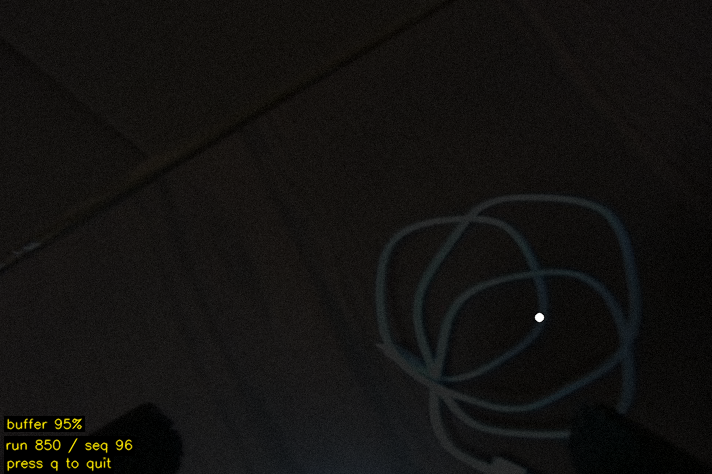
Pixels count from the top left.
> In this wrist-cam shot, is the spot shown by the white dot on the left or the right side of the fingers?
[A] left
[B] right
B
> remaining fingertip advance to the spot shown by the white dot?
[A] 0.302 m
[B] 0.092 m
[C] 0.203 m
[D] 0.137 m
D
